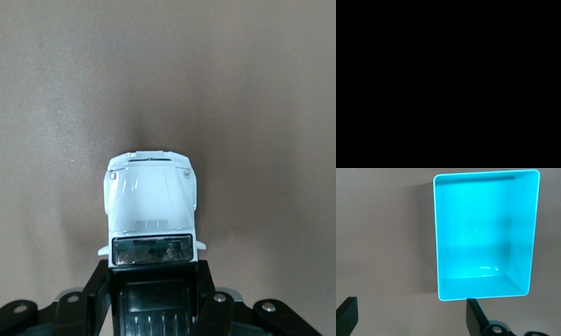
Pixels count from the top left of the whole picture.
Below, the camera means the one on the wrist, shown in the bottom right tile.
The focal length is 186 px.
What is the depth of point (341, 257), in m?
0.498
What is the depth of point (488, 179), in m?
0.452
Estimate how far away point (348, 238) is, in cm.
48.4
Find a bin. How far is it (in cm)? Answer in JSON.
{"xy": [533, 234], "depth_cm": 40.4}
